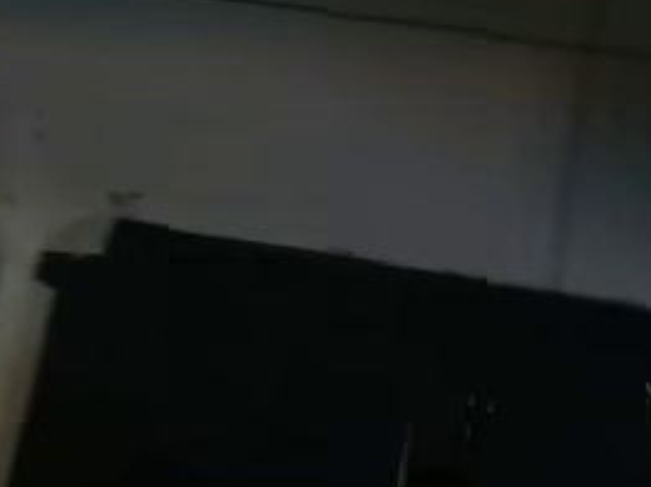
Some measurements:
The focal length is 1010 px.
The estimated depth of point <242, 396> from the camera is 59.7 cm.
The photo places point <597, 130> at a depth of 60.9 cm.
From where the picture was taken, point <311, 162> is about 63.0 cm away.
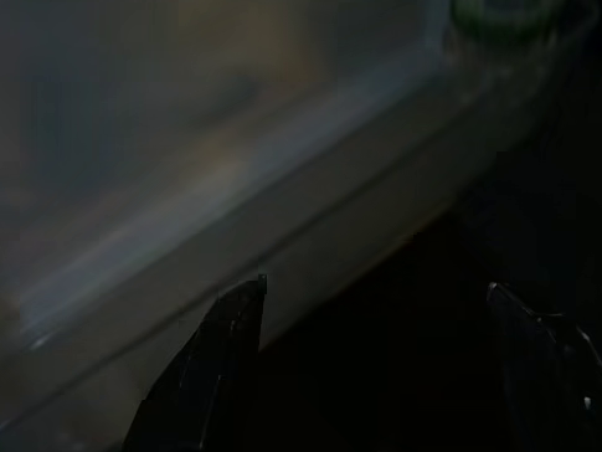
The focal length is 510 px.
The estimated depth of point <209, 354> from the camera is 8.4 cm.
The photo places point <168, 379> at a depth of 8.1 cm.
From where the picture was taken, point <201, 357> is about 8.3 cm away.
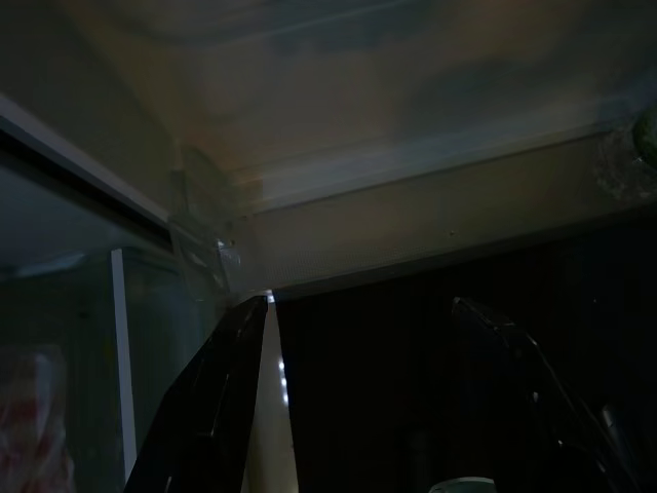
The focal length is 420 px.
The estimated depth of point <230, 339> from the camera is 8.6 cm.
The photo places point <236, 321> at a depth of 9.2 cm.
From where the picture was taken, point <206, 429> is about 6.8 cm away.
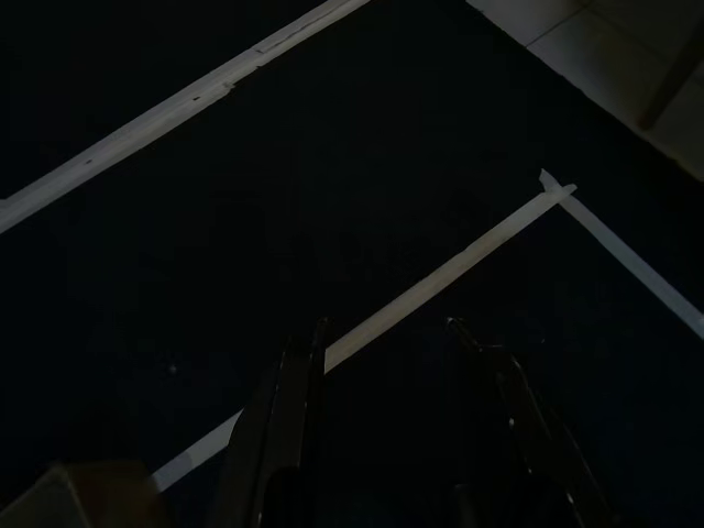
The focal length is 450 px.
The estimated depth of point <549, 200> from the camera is 66.1 cm.
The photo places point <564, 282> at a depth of 61.2 cm.
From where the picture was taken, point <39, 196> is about 75.3 cm away.
